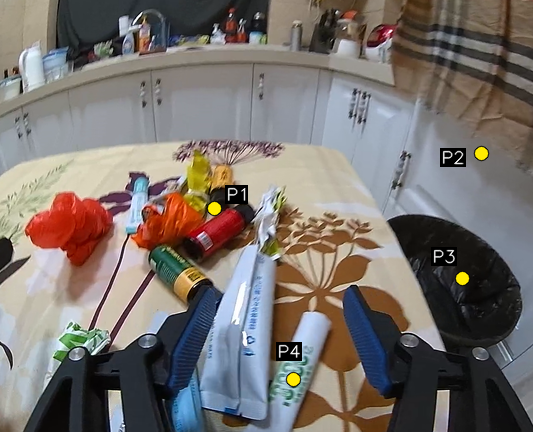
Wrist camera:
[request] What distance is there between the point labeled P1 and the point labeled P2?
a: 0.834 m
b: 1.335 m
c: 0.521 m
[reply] c
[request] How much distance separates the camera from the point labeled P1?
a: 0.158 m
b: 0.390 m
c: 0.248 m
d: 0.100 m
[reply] c
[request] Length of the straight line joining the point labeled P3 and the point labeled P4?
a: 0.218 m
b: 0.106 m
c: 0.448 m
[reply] c
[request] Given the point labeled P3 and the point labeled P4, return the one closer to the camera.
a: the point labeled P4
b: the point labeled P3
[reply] a
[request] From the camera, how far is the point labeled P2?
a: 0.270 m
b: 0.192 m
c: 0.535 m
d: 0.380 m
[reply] d
